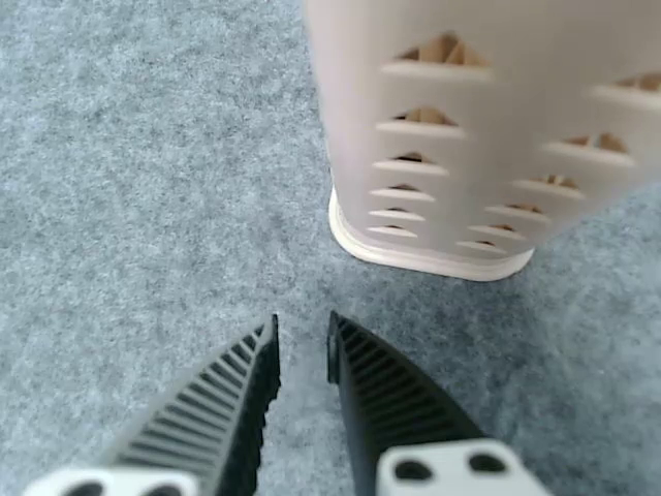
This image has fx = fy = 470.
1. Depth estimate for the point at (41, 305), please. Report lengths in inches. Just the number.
5.9
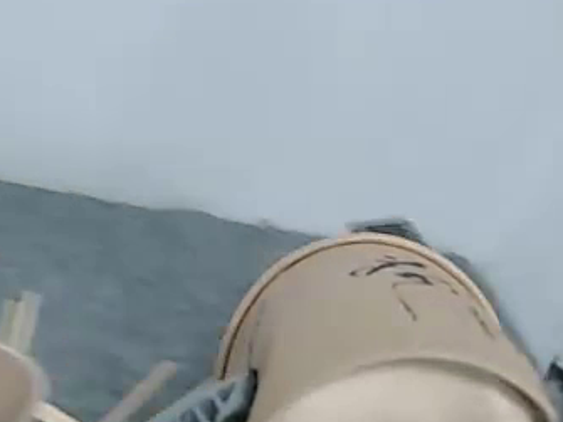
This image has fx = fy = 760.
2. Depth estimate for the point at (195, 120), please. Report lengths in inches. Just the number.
26.5
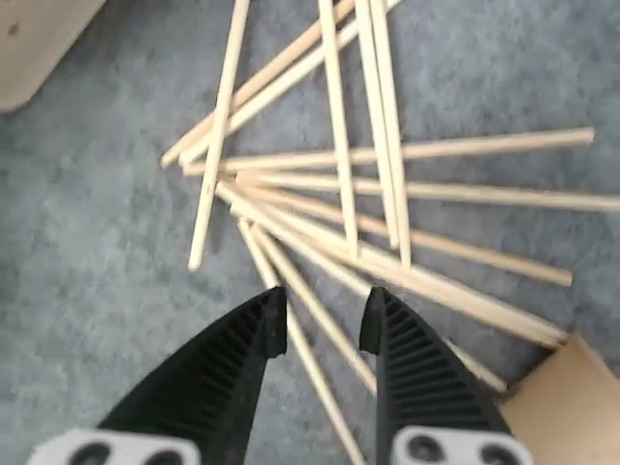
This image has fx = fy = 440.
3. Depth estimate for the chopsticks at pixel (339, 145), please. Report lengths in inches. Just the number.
8.1
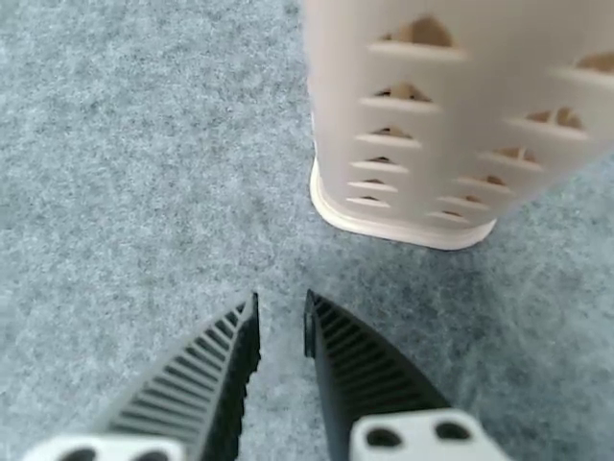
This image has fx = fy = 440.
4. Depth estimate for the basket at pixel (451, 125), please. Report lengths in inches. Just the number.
3.1
